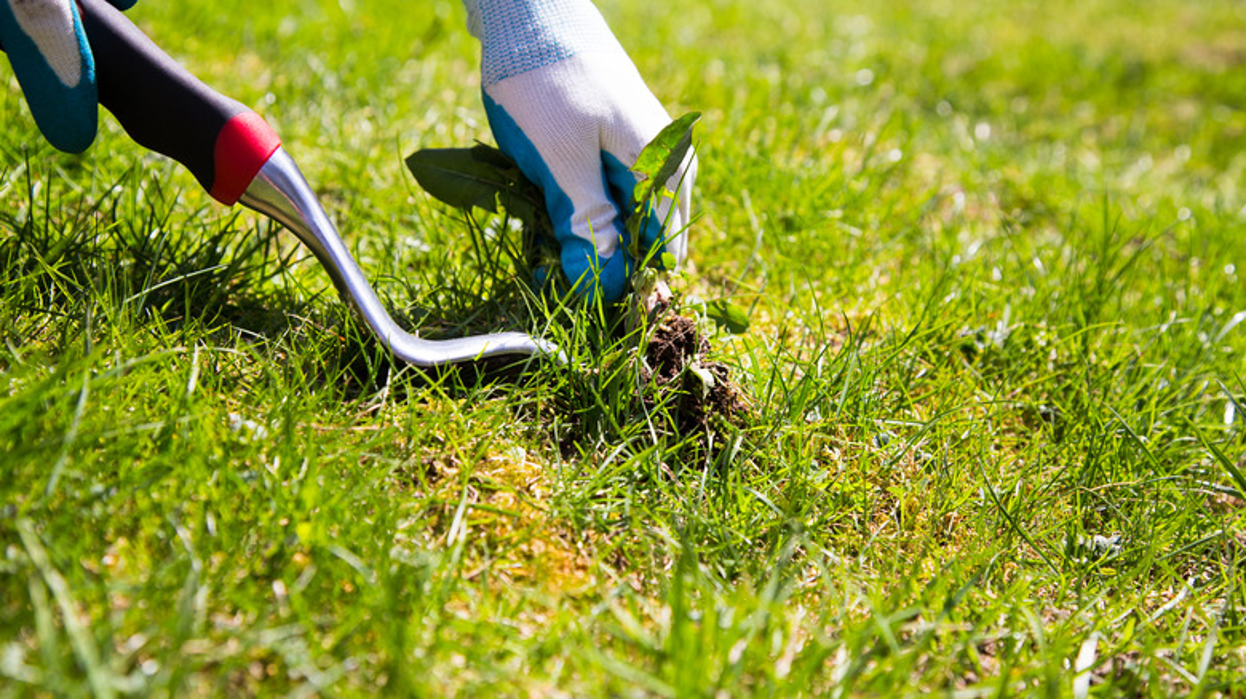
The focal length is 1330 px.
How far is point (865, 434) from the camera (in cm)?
68.5
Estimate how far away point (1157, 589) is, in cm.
64.9
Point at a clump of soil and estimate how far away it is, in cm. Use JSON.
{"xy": [689, 375], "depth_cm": 67.3}
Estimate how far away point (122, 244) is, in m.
0.712
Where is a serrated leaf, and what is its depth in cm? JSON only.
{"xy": [476, 181], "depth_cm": 72.3}
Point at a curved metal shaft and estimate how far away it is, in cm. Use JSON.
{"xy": [352, 283], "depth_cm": 63.8}
